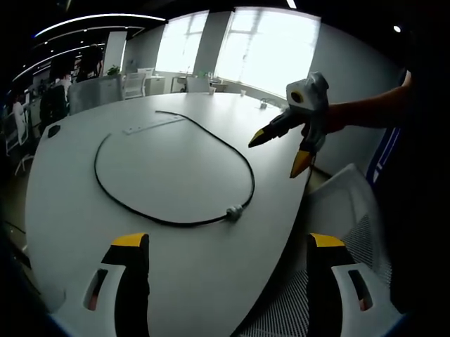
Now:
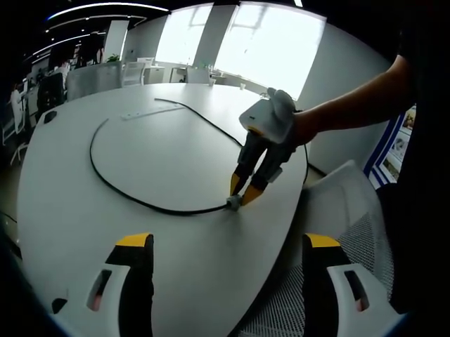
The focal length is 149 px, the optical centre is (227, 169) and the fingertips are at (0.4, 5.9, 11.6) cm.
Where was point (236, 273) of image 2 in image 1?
[236, 279]
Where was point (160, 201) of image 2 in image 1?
[162, 214]
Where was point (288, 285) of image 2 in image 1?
[289, 290]
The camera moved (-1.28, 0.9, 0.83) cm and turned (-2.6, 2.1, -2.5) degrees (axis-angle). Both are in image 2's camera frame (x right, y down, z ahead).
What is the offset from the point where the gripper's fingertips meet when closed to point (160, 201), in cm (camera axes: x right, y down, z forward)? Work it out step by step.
In image 1: (162, 214)
Lens distortion: small
Corrected for the turn = (162, 214) rotated by (2.6, -2.1, 2.5) degrees = (154, 204)
Disparity in x = 154 - 160 = -6 px, too small to triangulate
Depth by eye: about 23.7 cm
Right of the camera: about -11.6 cm
Down from the camera: about 5.4 cm
From the fingertips = (right, down, depth) - fingertips = (-11.6, 5.4, 23.7) - (0.4, 5.9, 11.6) = (-12.0, -0.5, 12.1) cm
Would the fingertips close on that exact spot? no
